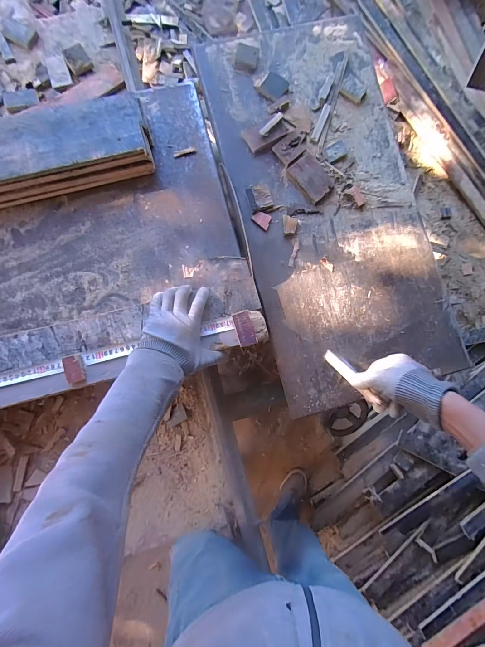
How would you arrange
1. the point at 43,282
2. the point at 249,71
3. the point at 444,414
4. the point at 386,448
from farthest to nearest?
1. the point at 386,448
2. the point at 249,71
3. the point at 43,282
4. the point at 444,414

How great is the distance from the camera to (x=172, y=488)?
0.667 m

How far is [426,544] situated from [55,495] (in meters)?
1.525

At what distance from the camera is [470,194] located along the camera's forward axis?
1495mm

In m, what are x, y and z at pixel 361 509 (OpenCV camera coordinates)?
(0.490, 0.771, 1.296)

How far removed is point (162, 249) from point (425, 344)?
0.579 meters

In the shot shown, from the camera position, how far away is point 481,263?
60.08 inches

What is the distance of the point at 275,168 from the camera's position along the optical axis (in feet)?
2.175

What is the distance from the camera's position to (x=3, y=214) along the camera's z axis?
0.627 metres

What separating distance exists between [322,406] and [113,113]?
0.690 meters

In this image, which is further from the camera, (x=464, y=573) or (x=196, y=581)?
(x=464, y=573)

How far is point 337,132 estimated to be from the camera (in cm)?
68.8

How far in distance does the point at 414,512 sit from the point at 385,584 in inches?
12.05

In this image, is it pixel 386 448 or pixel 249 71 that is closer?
pixel 249 71

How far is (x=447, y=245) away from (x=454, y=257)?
68 millimetres

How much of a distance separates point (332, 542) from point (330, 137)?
144.9cm

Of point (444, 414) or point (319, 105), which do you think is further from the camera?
point (319, 105)

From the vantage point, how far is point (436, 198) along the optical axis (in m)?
1.516

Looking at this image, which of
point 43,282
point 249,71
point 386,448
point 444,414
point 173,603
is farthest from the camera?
point 386,448

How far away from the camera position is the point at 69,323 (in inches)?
22.73

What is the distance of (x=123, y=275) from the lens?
62.9 centimetres

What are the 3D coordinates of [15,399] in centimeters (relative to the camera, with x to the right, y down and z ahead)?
(-38.3, 12.8, 53.5)

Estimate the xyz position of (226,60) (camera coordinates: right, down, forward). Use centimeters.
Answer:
(-3.3, -56.2, 68.5)
